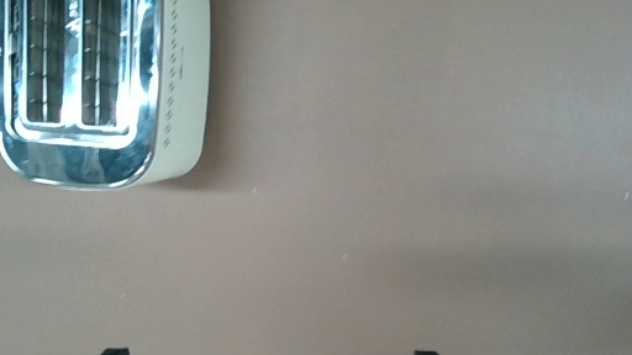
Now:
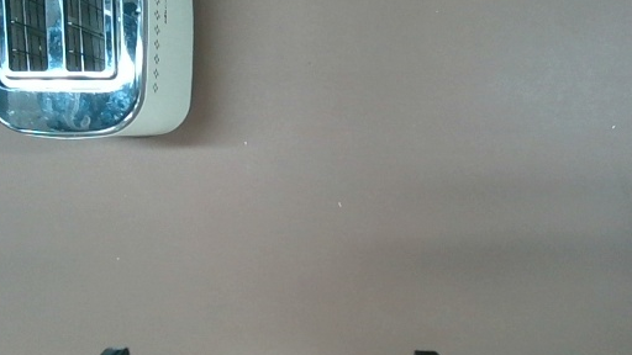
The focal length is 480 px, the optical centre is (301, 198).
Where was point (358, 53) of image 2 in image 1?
[370, 108]
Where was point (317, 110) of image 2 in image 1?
[327, 162]
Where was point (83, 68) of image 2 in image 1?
[97, 121]
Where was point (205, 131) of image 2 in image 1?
[216, 175]
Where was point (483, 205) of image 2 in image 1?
[488, 265]
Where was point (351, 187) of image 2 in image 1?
[356, 240]
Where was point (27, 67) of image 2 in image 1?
[44, 117]
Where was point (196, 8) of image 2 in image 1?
[213, 56]
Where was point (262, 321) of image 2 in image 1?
out of view
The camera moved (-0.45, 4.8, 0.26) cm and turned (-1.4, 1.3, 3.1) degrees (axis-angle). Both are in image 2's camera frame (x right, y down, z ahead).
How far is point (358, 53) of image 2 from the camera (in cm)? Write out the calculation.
Same point in image 1: (370, 108)
Lens distortion: small
Corrected for the turn = (370, 108) rotated by (1.4, -1.3, -3.1) degrees = (354, 93)
Parallax in y = 93 − 53 = 40 px
Pixels from centre = 93 − 198 = -105 px
Depth = (focal length × move down − pixels from centre × move ahead) ÷ parallax = (480 × 4.8 − (-105) × 0.26) ÷ 40 = (2304 − (-27.3)) ÷ 40 = 2331.3 ÷ 40 = 58.3 cm
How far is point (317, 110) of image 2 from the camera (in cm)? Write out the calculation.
Same point in image 1: (327, 162)
Lens distortion: small
Corrected for the turn = (327, 162) rotated by (1.4, -1.3, -3.1) degrees = (314, 149)
Parallax in y = 149 − 110 = 39 px
Pixels from centre = 149 − 198 = -49 px
Depth = (focal length × move down − pixels from centre × move ahead) ÷ parallax = (480 × 4.8 − (-49) × 0.26) ÷ 39 = (2304 − (-12.74)) ÷ 39 = 2316.74 ÷ 39 = 59.4 cm
